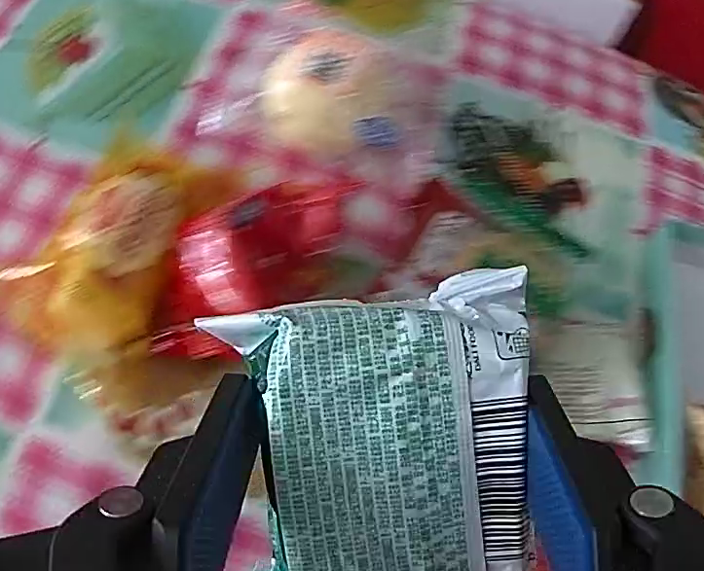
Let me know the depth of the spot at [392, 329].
4.5 inches

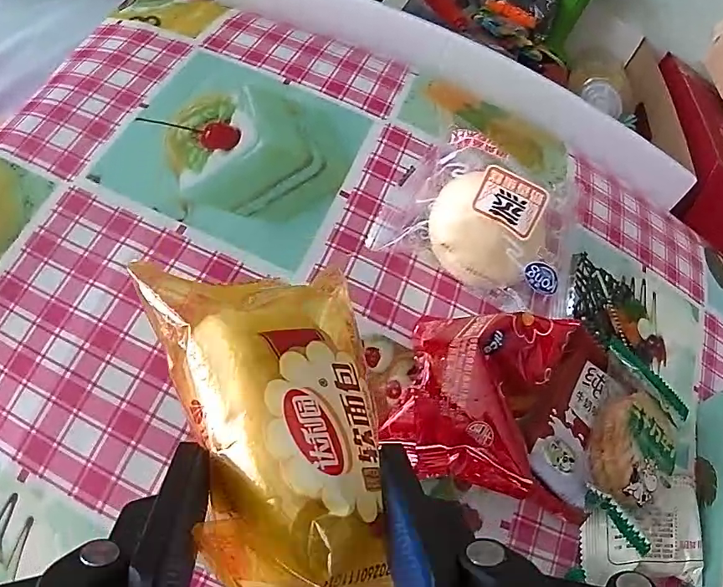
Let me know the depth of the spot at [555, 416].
8.0 inches

